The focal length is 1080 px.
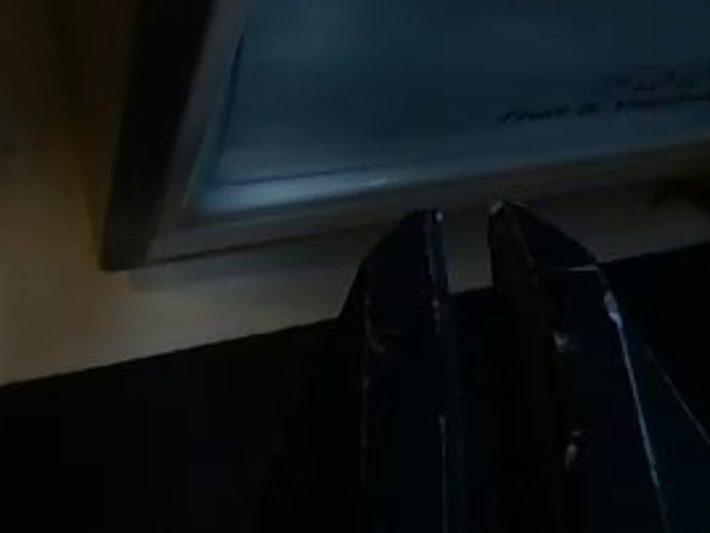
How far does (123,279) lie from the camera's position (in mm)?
547

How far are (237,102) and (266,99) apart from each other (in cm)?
1.2

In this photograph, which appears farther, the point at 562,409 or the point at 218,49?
the point at 218,49

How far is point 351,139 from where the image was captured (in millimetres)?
476

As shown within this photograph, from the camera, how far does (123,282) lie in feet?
1.795

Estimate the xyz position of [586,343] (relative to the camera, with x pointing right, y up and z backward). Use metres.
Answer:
(0.017, -0.006, -0.080)

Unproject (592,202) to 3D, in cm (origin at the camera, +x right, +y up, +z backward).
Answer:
(13.9, 3.8, -62.8)

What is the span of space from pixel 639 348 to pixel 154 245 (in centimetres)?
44.0

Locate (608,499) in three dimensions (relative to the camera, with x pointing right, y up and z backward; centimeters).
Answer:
(1.6, -1.5, -7.0)

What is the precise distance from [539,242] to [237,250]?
47.3cm

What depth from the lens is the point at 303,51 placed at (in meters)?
0.382

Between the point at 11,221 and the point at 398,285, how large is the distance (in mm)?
486

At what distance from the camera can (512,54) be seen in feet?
1.411

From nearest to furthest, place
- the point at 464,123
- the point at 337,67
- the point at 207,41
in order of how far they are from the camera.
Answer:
the point at 207,41 → the point at 337,67 → the point at 464,123

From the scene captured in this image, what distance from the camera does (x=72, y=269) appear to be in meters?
0.544

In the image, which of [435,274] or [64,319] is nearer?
[435,274]

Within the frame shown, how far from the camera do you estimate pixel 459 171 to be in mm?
516

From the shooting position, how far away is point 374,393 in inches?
3.10

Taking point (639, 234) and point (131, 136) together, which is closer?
point (131, 136)

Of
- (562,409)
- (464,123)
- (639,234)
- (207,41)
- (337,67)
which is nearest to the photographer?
(562,409)

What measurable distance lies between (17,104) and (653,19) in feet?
1.072

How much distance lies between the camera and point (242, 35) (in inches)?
14.11
